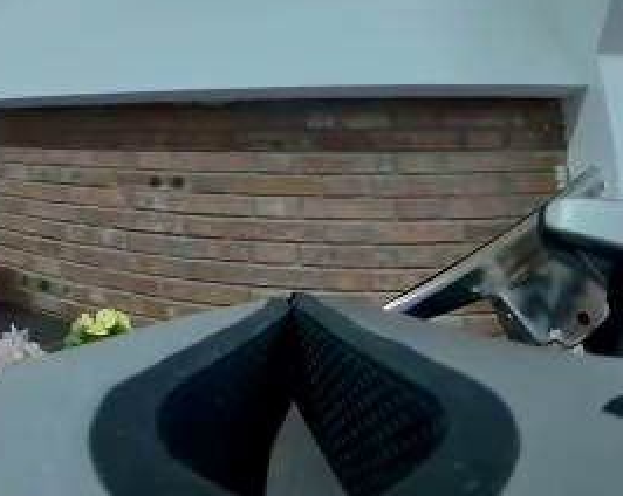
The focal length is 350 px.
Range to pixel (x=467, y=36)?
70.7 cm.
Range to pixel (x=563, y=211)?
20.0 cm.
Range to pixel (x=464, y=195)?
87.2 cm.
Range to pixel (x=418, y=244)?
89.0 cm.
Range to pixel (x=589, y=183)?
21.6 cm.
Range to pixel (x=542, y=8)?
69.0 cm.
